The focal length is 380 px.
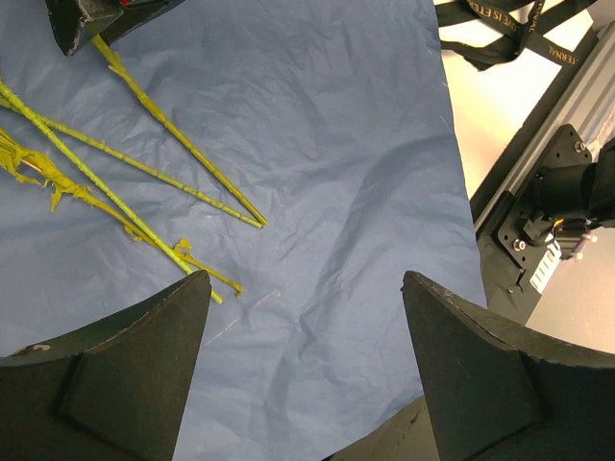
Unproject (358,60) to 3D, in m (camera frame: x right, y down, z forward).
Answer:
(0.048, -0.174, 0.369)

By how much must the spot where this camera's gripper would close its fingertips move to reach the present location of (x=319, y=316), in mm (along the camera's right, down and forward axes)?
(11, 59, 210)

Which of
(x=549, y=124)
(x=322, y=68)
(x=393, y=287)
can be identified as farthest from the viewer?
(x=549, y=124)

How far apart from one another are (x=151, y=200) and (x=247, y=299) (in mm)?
116

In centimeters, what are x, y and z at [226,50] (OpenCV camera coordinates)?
(-7.2, -16.2, 32.5)

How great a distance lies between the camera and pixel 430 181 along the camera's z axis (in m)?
0.400

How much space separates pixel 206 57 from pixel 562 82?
0.467 metres

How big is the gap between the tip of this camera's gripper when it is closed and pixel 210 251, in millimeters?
193

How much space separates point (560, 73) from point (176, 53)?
48.8cm

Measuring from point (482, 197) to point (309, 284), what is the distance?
243mm

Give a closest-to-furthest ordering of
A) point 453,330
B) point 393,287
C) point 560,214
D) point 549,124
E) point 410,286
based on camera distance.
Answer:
point 453,330
point 410,286
point 393,287
point 560,214
point 549,124

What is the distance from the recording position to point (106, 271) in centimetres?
29.2

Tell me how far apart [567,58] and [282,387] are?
551 mm

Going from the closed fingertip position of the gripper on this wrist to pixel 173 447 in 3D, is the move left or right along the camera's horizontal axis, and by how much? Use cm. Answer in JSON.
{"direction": "left", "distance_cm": 3.9}

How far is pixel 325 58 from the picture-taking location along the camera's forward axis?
35.8cm

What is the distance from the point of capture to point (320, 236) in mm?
362

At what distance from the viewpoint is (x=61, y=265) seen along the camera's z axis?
0.281m

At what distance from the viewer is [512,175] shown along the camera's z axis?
46.3cm

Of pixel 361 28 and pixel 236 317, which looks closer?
pixel 236 317

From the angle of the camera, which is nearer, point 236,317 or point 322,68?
point 236,317

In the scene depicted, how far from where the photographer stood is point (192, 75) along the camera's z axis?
0.316 metres

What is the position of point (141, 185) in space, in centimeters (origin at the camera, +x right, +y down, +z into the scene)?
(-13.5, -4.1, 30.1)

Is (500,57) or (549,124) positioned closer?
(500,57)

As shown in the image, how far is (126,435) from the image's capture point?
3.27 inches

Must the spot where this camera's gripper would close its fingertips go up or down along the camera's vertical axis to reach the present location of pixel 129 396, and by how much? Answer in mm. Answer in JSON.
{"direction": "down", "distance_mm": 19}

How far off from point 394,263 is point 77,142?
0.984ft

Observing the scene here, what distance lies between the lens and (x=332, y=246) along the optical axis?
0.366 m
